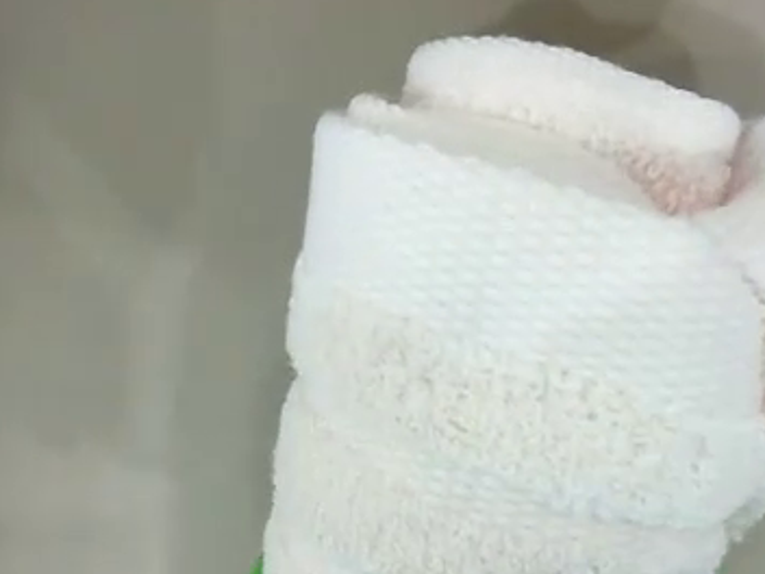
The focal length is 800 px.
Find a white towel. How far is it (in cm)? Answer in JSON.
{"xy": [574, 277], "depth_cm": 7.2}
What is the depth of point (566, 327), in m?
0.073
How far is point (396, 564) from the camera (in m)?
0.084
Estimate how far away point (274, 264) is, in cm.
14.7
